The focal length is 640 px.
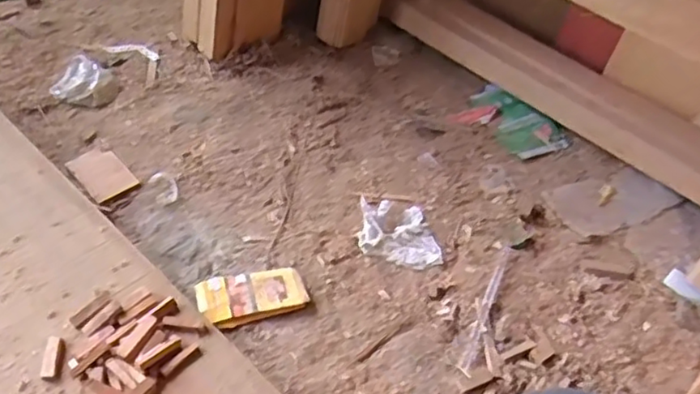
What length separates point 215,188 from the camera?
34.04 inches

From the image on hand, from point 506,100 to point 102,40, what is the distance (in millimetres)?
675

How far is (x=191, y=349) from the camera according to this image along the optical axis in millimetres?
668

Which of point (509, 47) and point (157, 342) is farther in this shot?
point (509, 47)

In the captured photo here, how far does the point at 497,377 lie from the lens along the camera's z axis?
0.72 meters

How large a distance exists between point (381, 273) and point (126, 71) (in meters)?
0.53

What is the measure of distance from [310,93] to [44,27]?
0.47 metres

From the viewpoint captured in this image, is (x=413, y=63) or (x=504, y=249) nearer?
(x=504, y=249)

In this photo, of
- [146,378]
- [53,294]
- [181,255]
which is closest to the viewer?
[146,378]

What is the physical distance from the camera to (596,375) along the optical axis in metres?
0.73

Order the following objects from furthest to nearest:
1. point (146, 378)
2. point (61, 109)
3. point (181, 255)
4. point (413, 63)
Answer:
1. point (413, 63)
2. point (61, 109)
3. point (181, 255)
4. point (146, 378)

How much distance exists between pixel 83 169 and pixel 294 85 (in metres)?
0.34

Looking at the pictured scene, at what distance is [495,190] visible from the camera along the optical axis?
899mm

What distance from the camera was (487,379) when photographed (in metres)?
0.72

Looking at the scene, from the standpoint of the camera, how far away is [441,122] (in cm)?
96.3

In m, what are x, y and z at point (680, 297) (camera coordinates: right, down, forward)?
(0.419, 0.127, 0.812)

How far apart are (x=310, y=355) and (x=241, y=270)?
0.14 metres

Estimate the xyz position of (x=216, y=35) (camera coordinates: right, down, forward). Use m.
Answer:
(-0.205, -0.249, 0.984)

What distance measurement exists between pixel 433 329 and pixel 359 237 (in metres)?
0.15

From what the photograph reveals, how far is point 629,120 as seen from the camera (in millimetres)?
904

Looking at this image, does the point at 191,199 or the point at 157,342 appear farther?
the point at 191,199

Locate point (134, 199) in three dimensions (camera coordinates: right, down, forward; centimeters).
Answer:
(-28.6, 0.3, 84.7)

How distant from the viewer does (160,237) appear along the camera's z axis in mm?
813
